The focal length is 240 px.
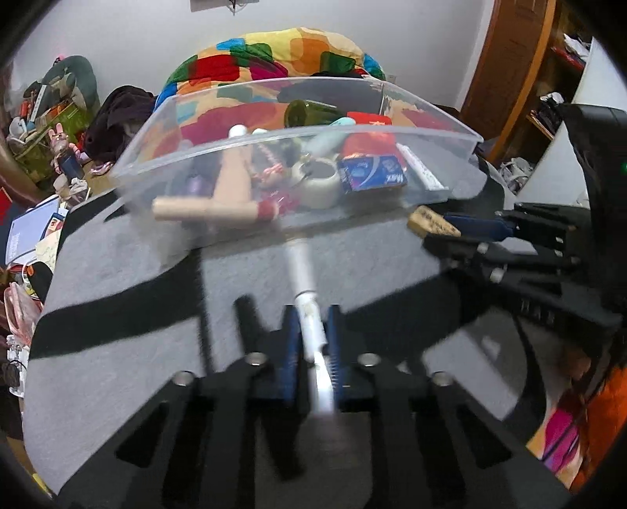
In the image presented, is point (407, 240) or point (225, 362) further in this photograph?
point (407, 240)

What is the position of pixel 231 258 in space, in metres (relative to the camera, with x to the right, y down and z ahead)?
(-0.053, 0.004, 0.149)

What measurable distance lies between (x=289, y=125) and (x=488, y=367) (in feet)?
0.879

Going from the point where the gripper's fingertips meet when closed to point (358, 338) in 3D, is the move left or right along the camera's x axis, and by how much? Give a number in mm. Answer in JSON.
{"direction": "right", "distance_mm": 18}

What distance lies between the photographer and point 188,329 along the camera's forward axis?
117 mm

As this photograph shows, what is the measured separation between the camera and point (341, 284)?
0.142 metres

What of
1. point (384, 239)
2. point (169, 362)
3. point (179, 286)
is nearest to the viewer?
point (169, 362)

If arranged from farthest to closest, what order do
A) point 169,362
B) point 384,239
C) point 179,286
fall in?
point 384,239 → point 179,286 → point 169,362

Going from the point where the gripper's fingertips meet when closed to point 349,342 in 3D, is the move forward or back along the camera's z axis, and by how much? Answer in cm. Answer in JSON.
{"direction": "back", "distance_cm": 4.1}

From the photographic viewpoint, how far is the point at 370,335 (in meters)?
0.122

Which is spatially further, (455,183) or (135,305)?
(455,183)

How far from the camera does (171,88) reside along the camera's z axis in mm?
493

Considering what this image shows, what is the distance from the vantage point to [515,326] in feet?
0.400

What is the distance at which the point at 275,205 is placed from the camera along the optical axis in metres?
0.145

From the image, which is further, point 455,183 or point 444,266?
point 455,183

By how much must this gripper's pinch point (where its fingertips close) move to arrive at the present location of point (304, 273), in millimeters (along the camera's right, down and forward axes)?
(-5, -23, 9)

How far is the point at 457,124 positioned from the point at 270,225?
183 millimetres

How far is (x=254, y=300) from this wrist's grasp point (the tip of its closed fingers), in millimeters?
34

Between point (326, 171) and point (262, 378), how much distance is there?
0.113 m

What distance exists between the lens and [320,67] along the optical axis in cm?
64.1

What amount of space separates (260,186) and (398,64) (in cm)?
207.7

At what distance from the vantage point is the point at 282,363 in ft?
0.257

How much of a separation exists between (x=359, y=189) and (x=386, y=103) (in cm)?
17.9

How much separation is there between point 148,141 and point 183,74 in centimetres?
65.7

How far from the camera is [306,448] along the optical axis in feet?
0.275

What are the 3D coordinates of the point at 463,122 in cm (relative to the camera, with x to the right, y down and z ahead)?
(145.4, -127.0, 175.7)

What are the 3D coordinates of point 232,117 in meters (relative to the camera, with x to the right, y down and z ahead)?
(-0.087, -0.145, 0.219)
